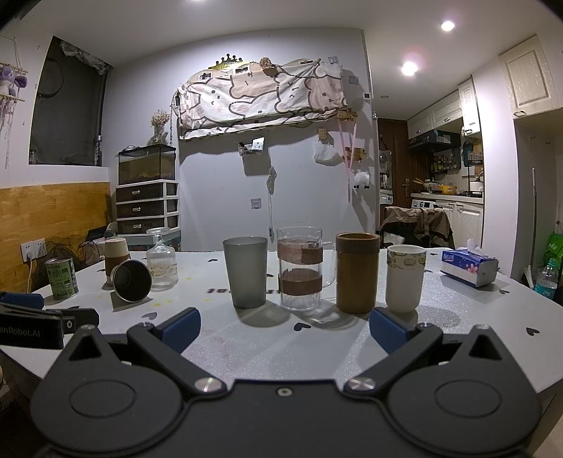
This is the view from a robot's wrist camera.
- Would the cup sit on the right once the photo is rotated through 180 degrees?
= no
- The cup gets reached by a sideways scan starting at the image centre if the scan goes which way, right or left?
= right
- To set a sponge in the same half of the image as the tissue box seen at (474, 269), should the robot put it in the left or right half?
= right
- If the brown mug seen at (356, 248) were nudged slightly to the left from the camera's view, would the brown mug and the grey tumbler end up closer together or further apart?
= closer together
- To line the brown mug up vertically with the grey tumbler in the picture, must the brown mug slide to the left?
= yes
